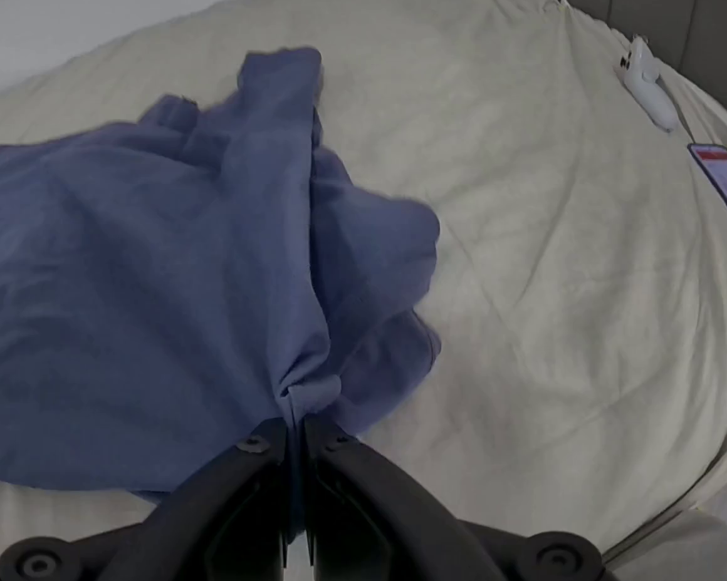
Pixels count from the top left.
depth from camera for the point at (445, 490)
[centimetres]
13.0cm.

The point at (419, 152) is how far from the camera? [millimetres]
240mm.

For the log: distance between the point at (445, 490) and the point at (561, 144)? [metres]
0.254m.

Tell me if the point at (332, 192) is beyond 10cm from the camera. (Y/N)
Y.

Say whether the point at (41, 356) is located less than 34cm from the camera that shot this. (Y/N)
Y.

